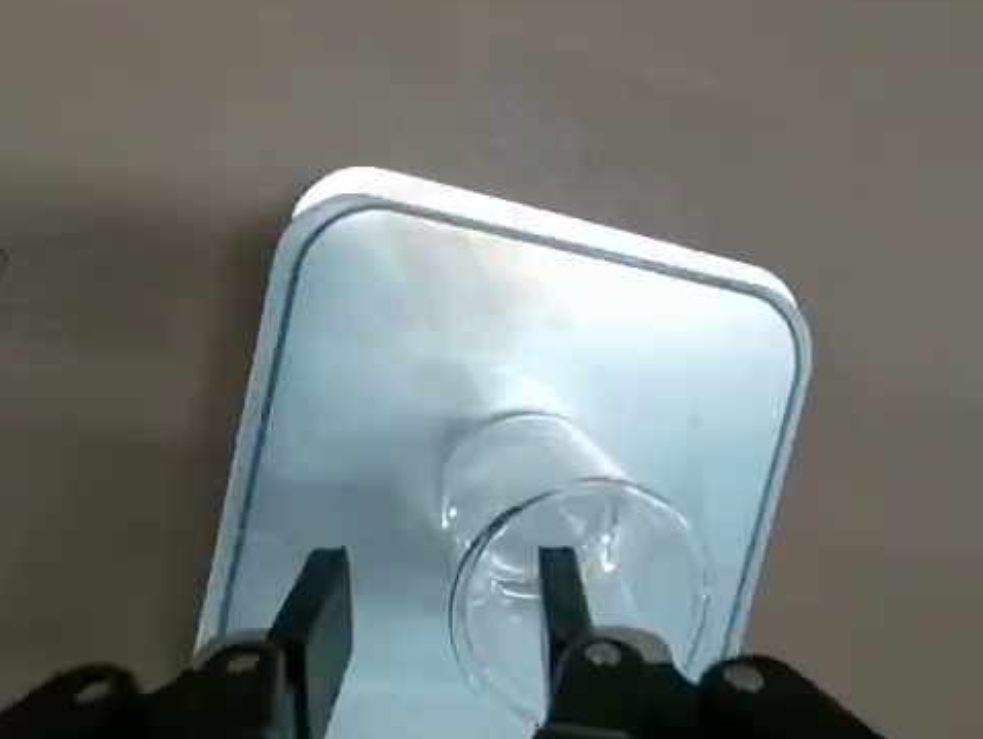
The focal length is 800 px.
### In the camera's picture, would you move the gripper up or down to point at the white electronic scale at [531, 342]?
Move the hand up.

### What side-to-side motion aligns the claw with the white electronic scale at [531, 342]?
About 1.8 centimetres right.

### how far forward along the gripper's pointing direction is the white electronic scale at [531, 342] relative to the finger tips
Looks like 4.8 centimetres.

